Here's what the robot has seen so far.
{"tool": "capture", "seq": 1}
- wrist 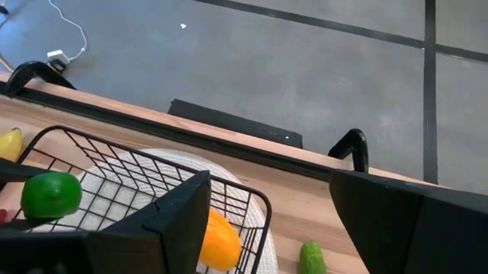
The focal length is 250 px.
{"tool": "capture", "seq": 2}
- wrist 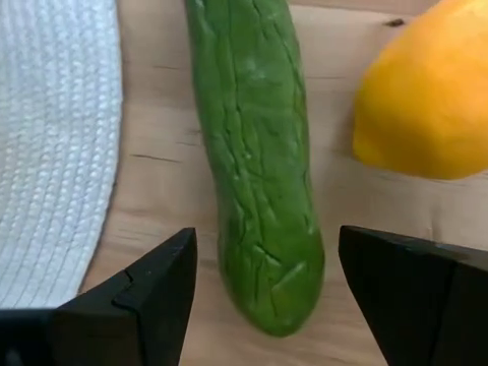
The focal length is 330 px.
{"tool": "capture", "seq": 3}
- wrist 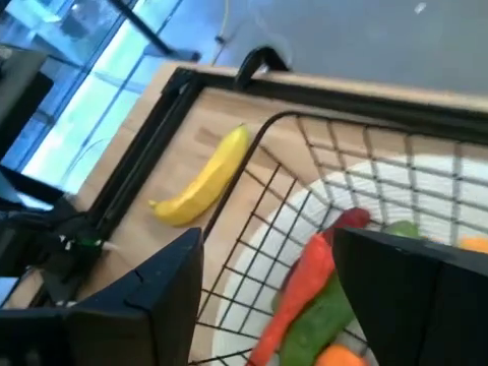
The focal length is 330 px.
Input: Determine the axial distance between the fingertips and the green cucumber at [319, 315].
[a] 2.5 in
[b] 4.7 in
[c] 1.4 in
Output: [b] 4.7 in
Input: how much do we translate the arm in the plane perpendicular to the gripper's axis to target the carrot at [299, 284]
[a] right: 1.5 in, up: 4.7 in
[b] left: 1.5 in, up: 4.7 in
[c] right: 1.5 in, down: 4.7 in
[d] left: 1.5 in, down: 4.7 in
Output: [c] right: 1.5 in, down: 4.7 in
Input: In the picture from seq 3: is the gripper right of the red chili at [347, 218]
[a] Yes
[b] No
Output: [b] No
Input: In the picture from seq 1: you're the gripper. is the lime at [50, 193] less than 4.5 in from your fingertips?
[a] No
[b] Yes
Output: [a] No
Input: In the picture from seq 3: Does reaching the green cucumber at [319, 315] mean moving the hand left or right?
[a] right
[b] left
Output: [a] right
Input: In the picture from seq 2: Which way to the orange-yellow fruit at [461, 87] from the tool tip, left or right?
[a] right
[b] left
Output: [a] right
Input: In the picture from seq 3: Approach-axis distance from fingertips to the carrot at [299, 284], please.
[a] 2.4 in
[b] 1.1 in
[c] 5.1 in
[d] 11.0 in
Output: [c] 5.1 in
